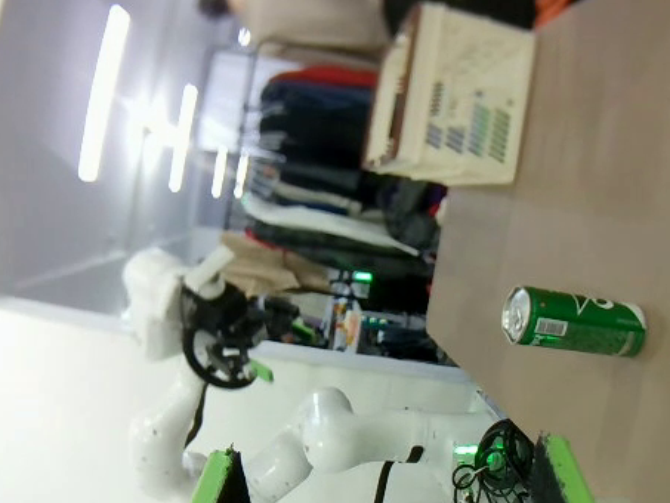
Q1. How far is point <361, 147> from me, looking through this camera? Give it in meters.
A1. 2.04m

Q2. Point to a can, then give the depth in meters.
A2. <576, 321>, 0.42m

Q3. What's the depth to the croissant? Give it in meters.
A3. croissant not visible

